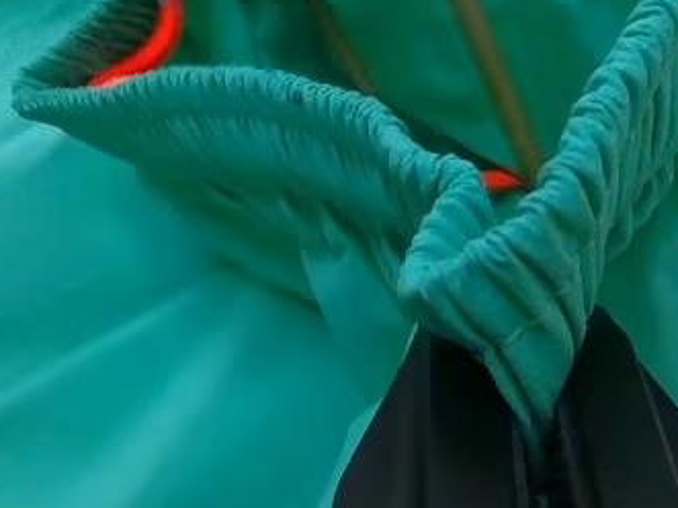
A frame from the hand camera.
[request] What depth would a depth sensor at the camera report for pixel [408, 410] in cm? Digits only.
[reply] 6.7
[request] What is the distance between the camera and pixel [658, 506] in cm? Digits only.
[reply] 6.0
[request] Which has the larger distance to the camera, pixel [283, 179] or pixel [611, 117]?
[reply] pixel [283, 179]
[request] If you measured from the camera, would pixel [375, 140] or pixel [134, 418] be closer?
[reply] pixel [375, 140]
